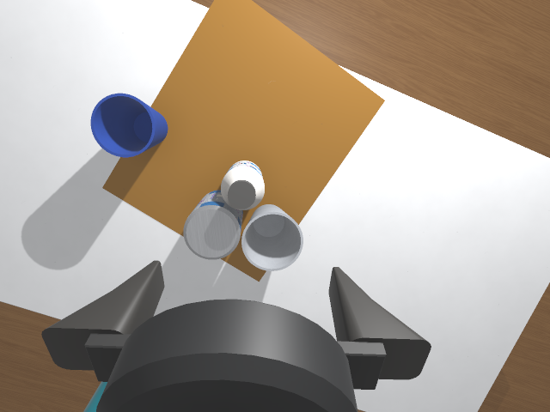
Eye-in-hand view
From the camera, how far is the bottle at (242, 188)? In metres, please.
0.372m
Estimate depth: the cup at (271, 239). In metres, please.
0.526m
Guess how far the can at (213, 227) is from the lens. In metres, please.
0.405m
In terms of distance from the camera, does pixel (2, 26) exceed pixel (21, 383)? Answer yes or no.
No
How far does the cup at (271, 239) sit from the can at (213, 227)? In metres, please.
0.140m
Looking at this photo, what's the depth of pixel (447, 178)? In metres, please.
0.538m
When you look at this photo, can you tell me which of the two, pixel (344, 269) or pixel (27, 330), is positioned farther away from the camera that took it?
Pixel (27, 330)
